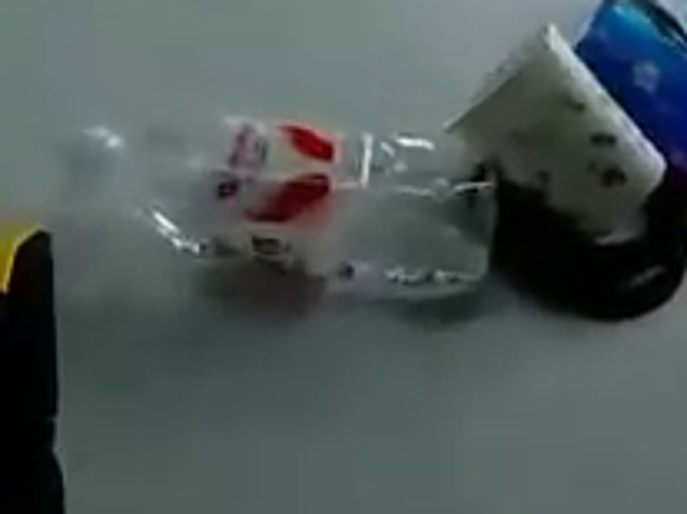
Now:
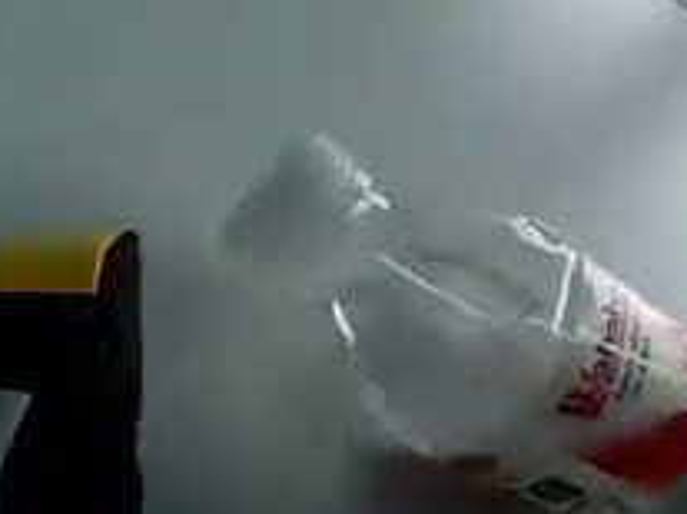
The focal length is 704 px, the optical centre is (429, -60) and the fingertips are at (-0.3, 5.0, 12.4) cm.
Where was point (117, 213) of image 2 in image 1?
[25, 225]
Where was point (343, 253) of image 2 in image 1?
[119, 174]
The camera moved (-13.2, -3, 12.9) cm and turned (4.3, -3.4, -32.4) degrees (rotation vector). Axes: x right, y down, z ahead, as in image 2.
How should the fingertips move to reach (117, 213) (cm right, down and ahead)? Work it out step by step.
Same point in image 1: (25, 225)
Lens distortion: too large to triangulate
Depth by eye: about 14.2 cm
Right of the camera: about -7.2 cm
Down from the camera: about 6.3 cm
From the fingertips = (right, down, depth) - fingertips = (-7.2, 6.3, 14.2) - (-0.3, 5.0, 12.4) = (-6.9, 1.3, 1.8) cm
Is that point where the fingertips would close? no
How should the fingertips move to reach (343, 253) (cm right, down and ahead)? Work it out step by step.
Same point in image 1: (119, 174)
Lens distortion: too large to triangulate
Depth by eye: about 13.0 cm
Right of the camera: about -1.7 cm
Down from the camera: about 6.3 cm
From the fingertips = (right, down, depth) - fingertips = (-1.7, 6.3, 13.0) - (-0.3, 5.0, 12.4) = (-1.4, 1.3, 0.6) cm
Is that point where the fingertips would close? maybe
